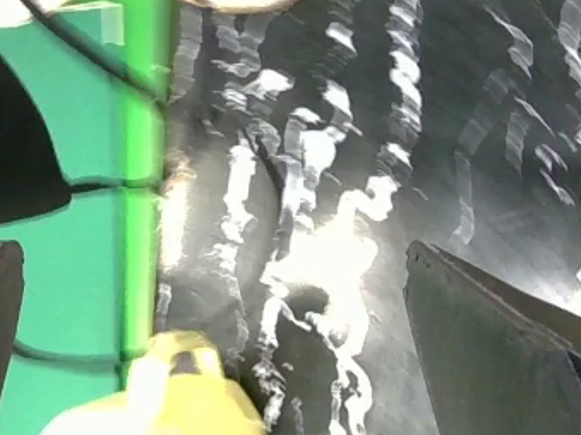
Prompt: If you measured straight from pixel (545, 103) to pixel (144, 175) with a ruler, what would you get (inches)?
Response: 9.3 in

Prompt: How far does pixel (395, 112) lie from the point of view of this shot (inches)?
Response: 13.9 in

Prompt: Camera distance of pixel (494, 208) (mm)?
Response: 336 mm

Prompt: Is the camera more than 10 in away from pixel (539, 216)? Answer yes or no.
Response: yes

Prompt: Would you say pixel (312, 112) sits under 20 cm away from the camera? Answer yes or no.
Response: no

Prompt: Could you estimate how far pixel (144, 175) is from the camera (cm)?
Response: 42.2 cm

